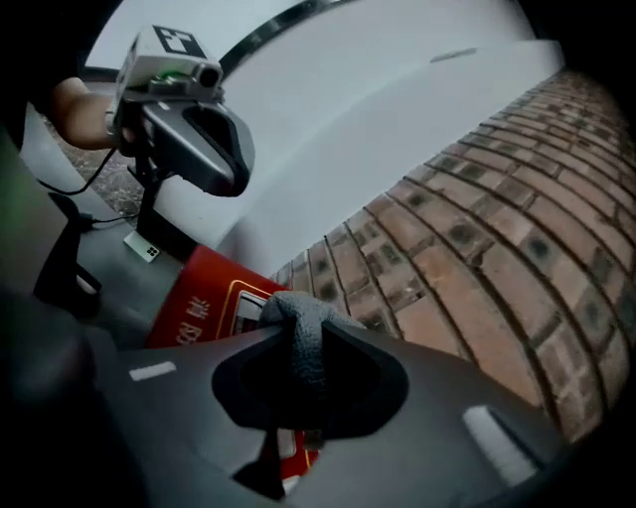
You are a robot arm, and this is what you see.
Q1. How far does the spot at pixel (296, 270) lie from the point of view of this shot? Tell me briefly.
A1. The depth of the spot at pixel (296, 270) is 38.2 cm.

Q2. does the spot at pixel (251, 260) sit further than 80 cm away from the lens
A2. no

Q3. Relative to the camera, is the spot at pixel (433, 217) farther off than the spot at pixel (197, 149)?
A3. yes

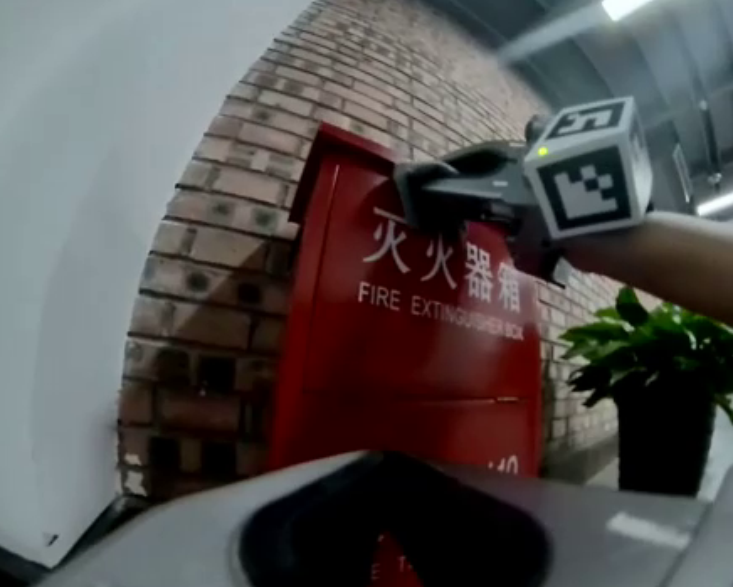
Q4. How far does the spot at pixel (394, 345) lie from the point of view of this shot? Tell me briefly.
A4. The depth of the spot at pixel (394, 345) is 21.4 cm.

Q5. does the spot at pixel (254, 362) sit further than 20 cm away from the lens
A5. yes

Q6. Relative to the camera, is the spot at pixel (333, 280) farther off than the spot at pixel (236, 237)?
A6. no

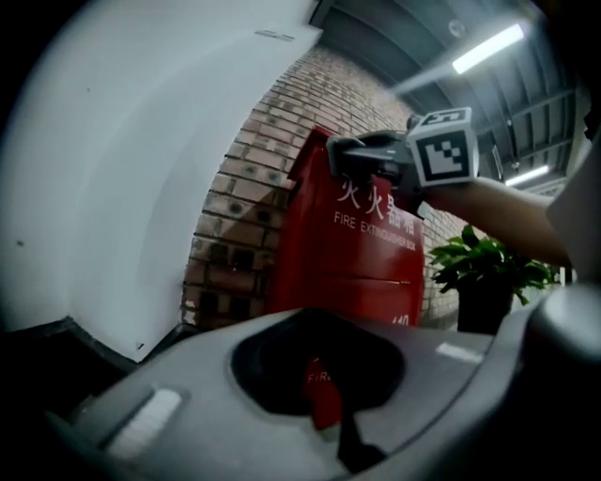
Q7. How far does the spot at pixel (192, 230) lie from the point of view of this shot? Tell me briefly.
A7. The depth of the spot at pixel (192, 230) is 29.3 cm.

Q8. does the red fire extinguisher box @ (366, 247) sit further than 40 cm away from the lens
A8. no

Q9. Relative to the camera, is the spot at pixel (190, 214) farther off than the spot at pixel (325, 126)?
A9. no

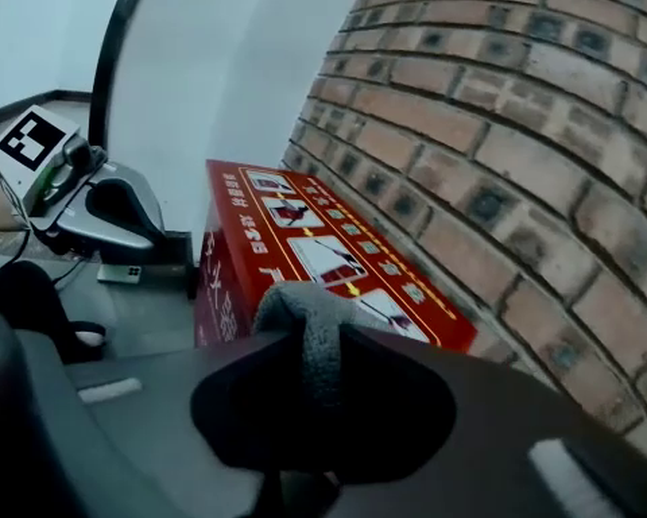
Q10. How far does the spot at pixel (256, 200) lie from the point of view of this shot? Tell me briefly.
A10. The depth of the spot at pixel (256, 200) is 22.2 cm.

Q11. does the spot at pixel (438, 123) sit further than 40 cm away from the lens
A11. no

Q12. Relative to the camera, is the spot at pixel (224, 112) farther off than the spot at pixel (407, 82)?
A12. yes

